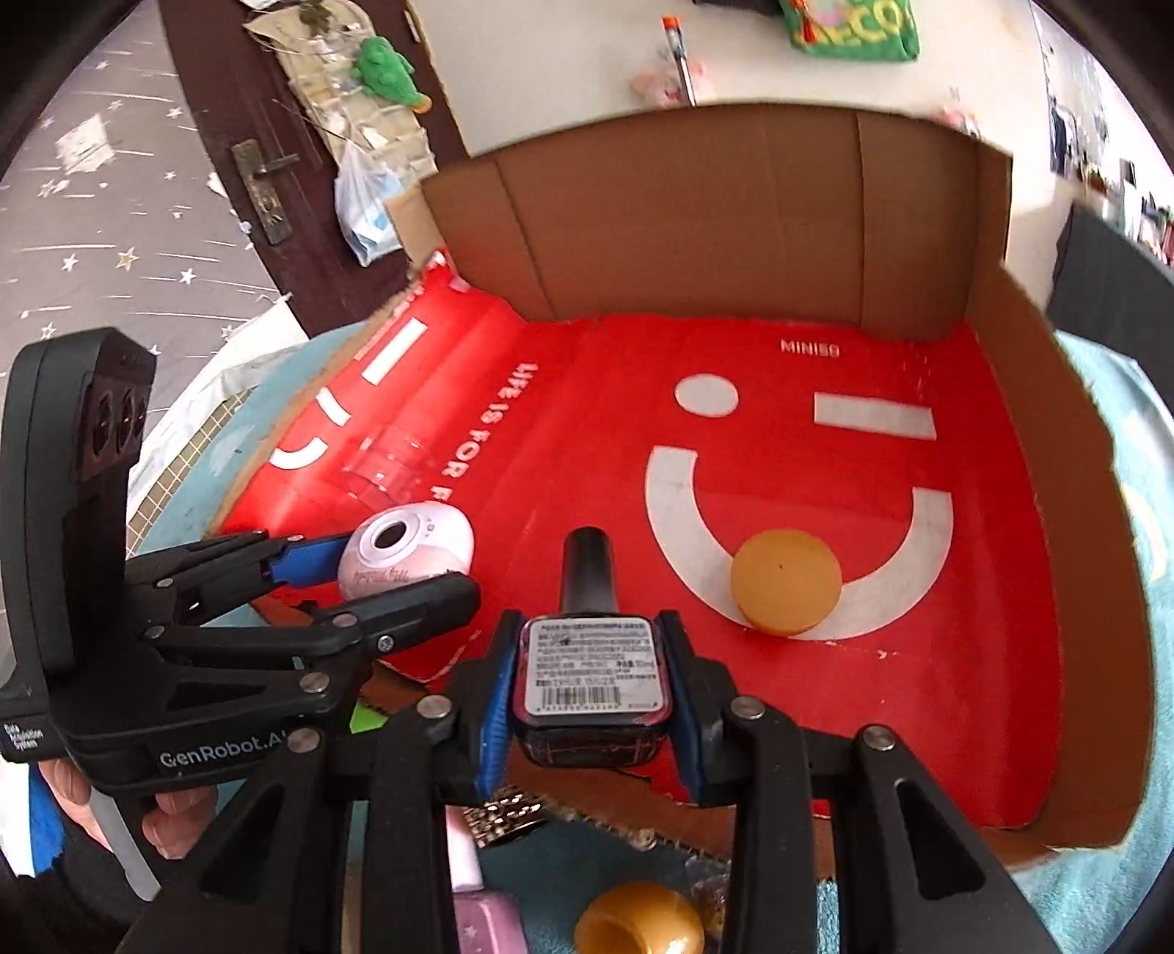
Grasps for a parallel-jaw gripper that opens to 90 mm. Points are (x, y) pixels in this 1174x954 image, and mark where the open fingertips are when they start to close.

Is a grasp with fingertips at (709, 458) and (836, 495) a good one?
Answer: No

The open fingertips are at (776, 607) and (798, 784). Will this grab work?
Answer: No

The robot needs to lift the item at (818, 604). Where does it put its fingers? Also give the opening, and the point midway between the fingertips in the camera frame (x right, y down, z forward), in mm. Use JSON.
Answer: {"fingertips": [[702, 572], [861, 618]], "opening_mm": 60, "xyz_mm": [67, 30, 143]}

